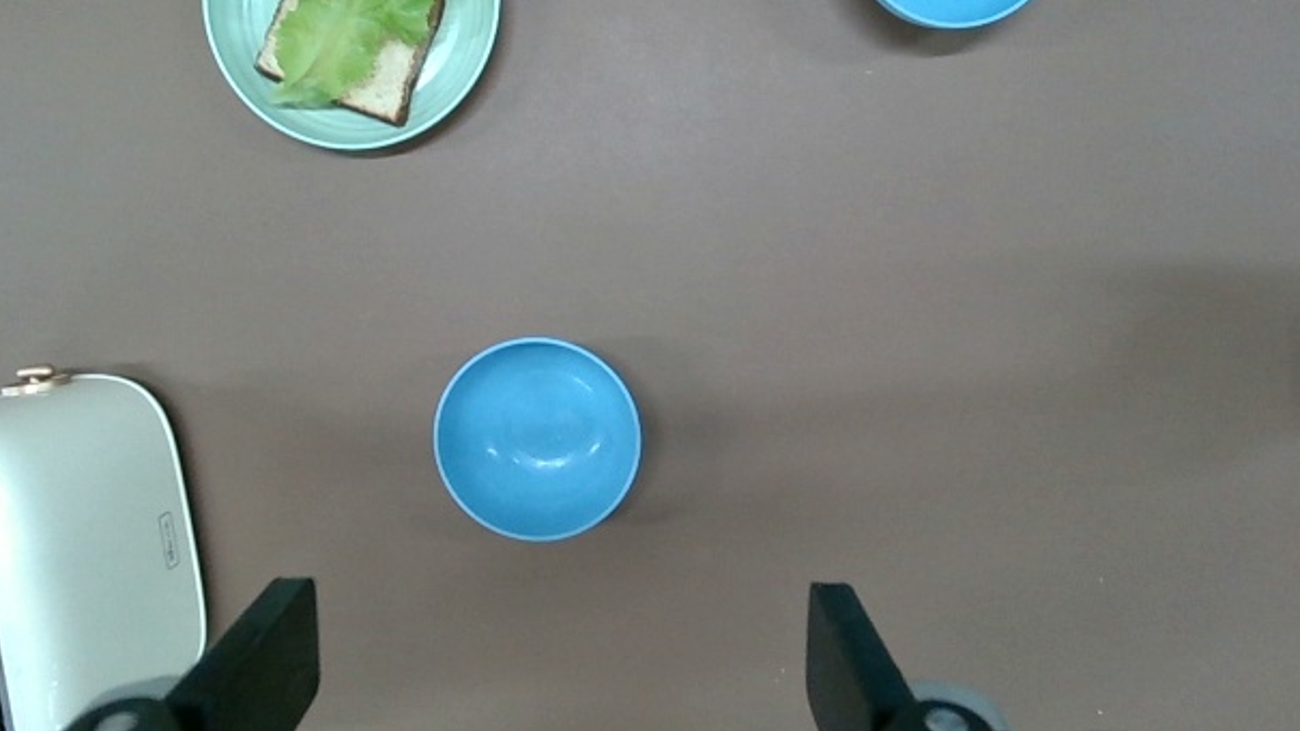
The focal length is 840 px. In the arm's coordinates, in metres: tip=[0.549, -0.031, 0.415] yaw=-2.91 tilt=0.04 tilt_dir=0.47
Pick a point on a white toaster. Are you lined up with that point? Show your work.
White toaster: at (65, 605)
Going straight down, the gripper lands at: (626, 317)
Offset right in the picture ≈ -0.312 m
Offset up in the picture ≈ -0.137 m
Picture right, in the arm's axes = (cos(yaw), sin(yaw)) = (cos(-2.91), sin(-2.91)) = (-0.973, -0.230)
Picture up, in the arm's axes = (-sin(yaw), cos(yaw)) = (0.230, -0.973)
Move = offset right · picture right + offset up · picture up = -0.312 · (-0.973, -0.230) + (-0.137) · (0.230, -0.973) = (0.272, 0.205) m
Goal = tip + move = (0.549, -0.031) + (0.272, 0.205) = (0.821, 0.174) m
Distance to move = √(0.272² + 0.205²) = 0.341 m
Lined up (within 0.02 m)? 0.341 ≥ 0.02, so no
